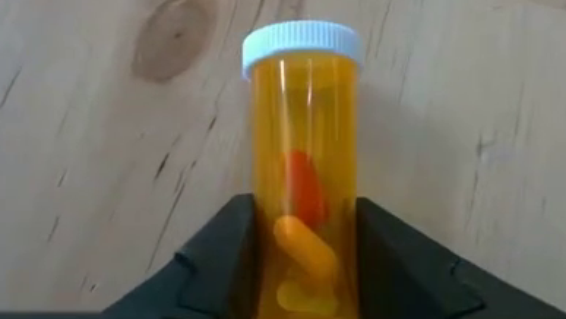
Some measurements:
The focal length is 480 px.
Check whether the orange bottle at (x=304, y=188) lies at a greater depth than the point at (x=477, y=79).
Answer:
no
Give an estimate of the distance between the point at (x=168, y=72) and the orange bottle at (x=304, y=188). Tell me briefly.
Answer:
About 4.8 centimetres, straight-line.
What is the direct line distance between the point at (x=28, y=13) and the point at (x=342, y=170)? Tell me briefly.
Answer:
About 8.7 centimetres, straight-line.
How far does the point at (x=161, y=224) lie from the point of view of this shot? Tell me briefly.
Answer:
Maybe 10.8 centimetres.
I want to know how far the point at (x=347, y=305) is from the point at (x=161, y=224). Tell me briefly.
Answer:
Looks like 4.5 centimetres.
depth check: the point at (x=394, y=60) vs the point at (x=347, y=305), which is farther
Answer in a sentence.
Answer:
I'd go with the point at (x=394, y=60).
